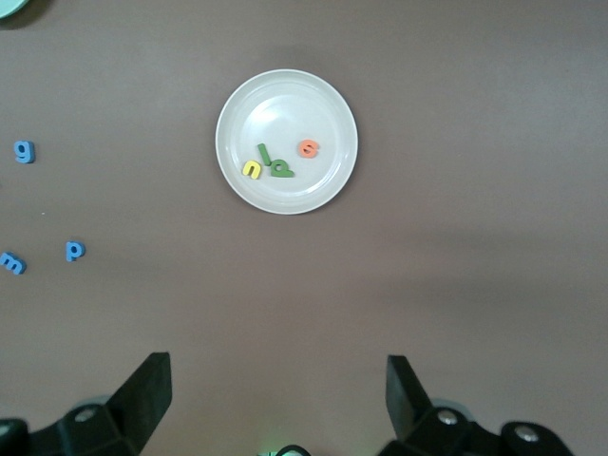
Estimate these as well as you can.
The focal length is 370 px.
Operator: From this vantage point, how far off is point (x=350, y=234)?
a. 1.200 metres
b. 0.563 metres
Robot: b
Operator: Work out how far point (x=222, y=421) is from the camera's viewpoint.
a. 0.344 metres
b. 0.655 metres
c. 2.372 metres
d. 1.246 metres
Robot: b
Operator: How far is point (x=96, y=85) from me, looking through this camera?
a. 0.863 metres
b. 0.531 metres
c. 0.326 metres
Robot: b
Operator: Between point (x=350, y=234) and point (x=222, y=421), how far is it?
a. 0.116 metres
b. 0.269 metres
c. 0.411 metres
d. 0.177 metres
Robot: c
